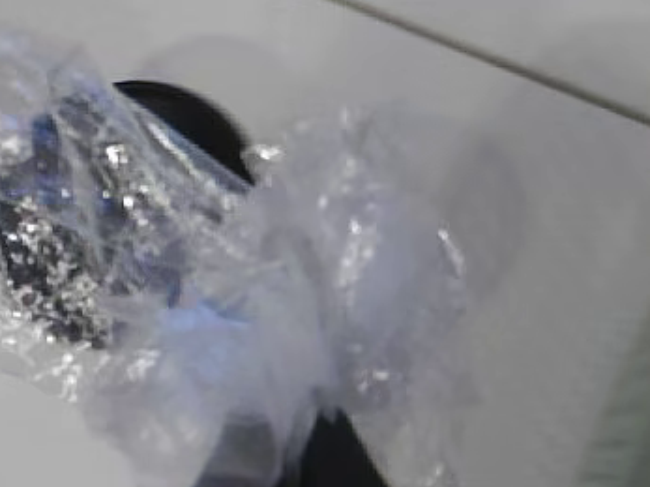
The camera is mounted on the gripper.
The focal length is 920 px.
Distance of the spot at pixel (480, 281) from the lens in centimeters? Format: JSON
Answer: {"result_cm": 37.0}
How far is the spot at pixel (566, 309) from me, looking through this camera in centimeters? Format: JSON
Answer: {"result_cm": 36.8}
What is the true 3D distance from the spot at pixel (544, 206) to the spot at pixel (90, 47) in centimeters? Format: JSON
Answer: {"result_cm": 20.4}
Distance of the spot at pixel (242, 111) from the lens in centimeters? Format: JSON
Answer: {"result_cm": 38.8}
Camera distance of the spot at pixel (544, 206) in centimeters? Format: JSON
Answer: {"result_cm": 37.6}
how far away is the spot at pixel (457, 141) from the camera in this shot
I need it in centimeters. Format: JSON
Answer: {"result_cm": 38.3}
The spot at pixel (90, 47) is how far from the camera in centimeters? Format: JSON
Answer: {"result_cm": 39.6}
